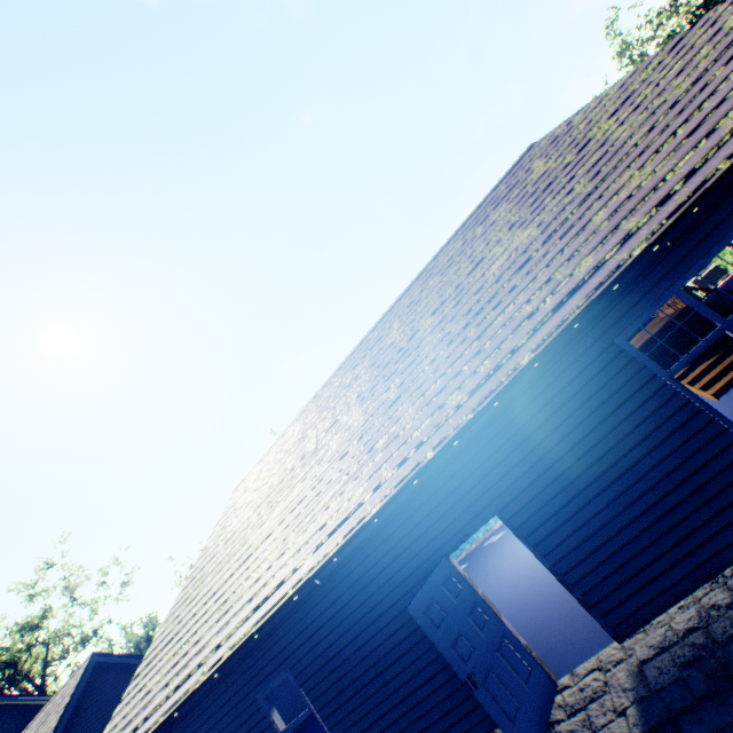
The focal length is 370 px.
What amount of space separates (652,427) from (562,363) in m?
1.39

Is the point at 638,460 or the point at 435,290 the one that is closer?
the point at 638,460

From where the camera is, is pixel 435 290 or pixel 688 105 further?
pixel 435 290

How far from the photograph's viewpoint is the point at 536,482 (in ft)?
18.1

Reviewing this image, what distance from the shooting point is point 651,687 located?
4.13 meters

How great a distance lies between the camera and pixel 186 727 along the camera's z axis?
783 centimetres

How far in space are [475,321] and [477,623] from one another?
5054 mm

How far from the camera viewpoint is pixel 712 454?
15.5ft

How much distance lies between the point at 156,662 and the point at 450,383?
11.0 metres

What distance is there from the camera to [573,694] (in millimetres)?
4914

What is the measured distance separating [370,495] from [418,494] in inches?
35.9

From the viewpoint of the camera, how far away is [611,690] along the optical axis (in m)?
4.51

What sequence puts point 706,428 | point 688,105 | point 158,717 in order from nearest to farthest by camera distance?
point 706,428 → point 688,105 → point 158,717

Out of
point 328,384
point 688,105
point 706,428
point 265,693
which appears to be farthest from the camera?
point 328,384

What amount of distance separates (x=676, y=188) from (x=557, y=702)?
728cm

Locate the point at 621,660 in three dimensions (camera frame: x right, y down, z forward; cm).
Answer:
(331, 381, 475)

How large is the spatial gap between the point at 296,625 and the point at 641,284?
322 inches

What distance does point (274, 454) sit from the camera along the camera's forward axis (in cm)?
1255

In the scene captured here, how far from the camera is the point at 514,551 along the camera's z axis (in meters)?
11.1

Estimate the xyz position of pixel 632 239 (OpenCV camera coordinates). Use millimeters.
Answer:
(3761, -1787, 5176)

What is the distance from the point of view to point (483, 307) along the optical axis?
24.0 feet

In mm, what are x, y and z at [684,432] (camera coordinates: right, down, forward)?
(4217, 874, 4863)

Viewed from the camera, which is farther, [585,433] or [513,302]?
[513,302]
